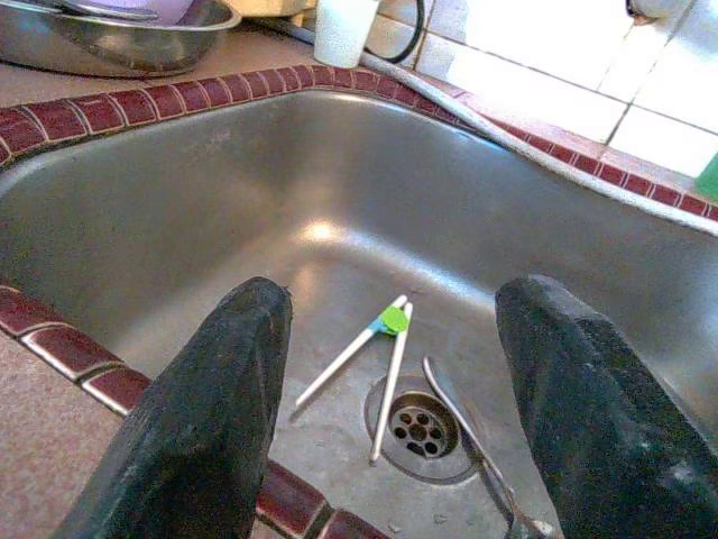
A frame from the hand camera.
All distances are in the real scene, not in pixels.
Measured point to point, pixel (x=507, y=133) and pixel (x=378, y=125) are 0.10 m apart.
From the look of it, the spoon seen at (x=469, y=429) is 0.32 m from the camera.
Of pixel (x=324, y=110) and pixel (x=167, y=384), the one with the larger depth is pixel (x=324, y=110).
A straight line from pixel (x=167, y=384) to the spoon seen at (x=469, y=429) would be 0.29 m long.
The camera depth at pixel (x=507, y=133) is 0.35 m.
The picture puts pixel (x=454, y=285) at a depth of 0.41 m.
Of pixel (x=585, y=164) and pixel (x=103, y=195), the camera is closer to pixel (x=103, y=195).
